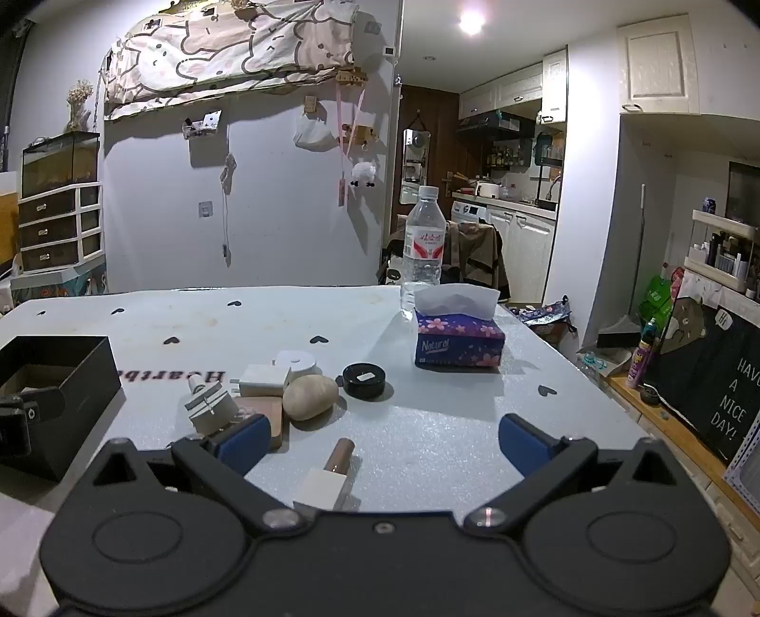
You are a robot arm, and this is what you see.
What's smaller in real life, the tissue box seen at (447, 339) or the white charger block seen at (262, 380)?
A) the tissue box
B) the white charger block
B)
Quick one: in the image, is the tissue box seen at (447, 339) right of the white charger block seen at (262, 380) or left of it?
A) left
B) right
B)
